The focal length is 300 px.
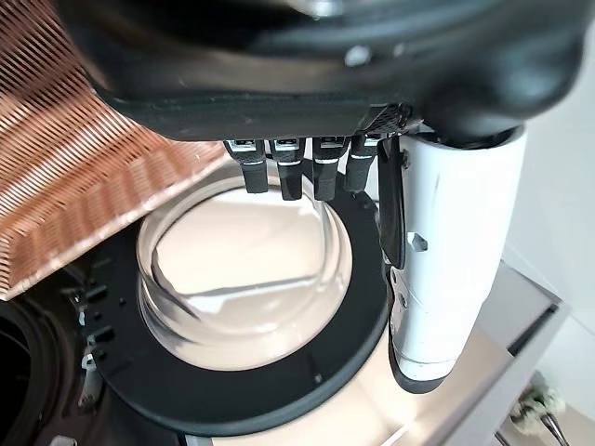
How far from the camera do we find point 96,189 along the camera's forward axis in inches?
14.70

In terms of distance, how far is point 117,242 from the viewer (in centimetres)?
41.4

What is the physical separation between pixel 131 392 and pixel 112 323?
8.8cm

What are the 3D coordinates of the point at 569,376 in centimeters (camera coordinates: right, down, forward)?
(93.7, 56.3, 106.1)

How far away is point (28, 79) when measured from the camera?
274 millimetres

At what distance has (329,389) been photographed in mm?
275

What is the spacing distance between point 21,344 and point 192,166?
0.301 m

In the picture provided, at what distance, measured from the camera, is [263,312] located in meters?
0.325

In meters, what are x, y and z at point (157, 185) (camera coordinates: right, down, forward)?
(-0.178, -0.040, 0.362)

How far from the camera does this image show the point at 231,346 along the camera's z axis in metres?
0.304

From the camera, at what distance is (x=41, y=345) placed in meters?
0.356

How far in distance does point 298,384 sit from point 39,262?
0.342m

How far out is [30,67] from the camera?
26.9 centimetres

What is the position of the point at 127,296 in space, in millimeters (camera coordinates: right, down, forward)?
(-217, 96, 367)

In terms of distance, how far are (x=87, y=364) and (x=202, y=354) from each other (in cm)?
16.0

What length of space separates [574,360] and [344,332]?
1.232 metres

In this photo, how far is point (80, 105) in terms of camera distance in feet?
1.006

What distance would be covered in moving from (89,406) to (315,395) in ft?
0.854
